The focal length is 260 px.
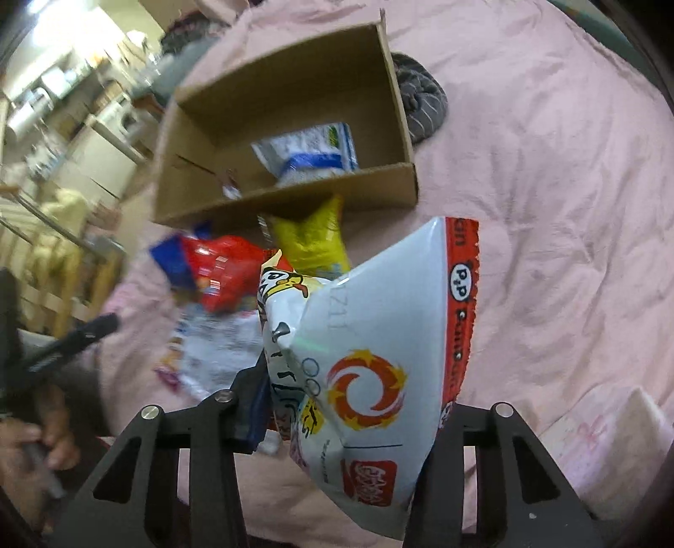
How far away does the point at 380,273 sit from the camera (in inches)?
2.36

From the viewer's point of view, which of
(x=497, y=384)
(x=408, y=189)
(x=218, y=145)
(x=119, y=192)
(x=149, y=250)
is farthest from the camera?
(x=119, y=192)

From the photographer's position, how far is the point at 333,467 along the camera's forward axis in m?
0.064

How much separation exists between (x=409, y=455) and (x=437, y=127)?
0.330 metres

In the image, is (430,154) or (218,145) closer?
(430,154)

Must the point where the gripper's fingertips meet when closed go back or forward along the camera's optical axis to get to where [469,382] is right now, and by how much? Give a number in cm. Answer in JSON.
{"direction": "forward", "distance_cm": 3.0}

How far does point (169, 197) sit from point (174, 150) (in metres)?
0.071

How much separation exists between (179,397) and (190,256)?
159 mm

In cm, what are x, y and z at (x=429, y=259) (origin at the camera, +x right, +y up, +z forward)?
(2.3, 0.5, 5.4)

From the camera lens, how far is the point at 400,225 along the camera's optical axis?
0.232 meters

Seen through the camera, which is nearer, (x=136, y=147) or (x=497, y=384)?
(x=497, y=384)

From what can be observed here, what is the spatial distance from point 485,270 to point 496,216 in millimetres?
60

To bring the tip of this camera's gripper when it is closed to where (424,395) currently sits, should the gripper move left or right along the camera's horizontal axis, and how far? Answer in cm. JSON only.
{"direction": "right", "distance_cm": 2.2}

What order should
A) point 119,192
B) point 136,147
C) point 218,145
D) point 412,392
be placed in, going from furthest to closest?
point 119,192 > point 136,147 > point 218,145 > point 412,392

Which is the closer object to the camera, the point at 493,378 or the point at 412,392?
the point at 412,392

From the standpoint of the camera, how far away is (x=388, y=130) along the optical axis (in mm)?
249

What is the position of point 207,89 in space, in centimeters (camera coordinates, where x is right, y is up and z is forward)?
(-14.9, 24.1, 23.6)

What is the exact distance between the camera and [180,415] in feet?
0.223

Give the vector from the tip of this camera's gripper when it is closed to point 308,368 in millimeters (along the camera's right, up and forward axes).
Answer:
(-6, 14, -64)

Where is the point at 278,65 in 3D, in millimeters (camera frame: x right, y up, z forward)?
(-54, 242, 214)

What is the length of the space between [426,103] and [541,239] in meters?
0.206

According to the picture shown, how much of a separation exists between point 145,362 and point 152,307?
8.1 cm

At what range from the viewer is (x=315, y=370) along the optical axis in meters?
0.064

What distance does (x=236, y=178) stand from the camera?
322 mm

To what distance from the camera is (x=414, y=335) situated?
2.14 inches

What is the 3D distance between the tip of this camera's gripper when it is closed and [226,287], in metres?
0.112

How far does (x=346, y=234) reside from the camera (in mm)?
248
